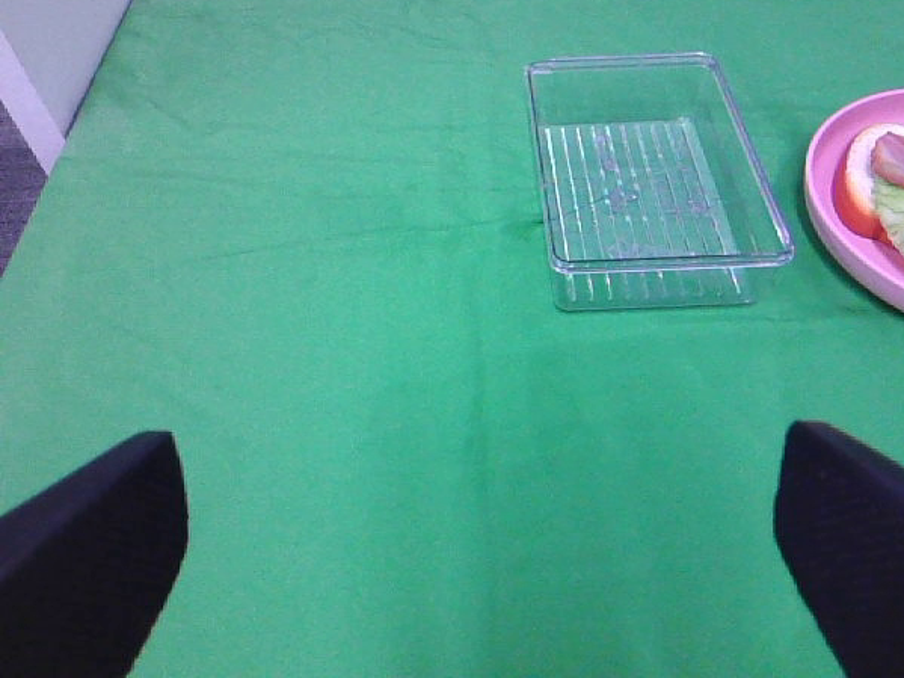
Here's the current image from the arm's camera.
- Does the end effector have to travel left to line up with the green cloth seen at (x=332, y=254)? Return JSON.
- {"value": true}
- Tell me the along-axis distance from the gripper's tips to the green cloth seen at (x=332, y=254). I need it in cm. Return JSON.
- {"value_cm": 35.1}
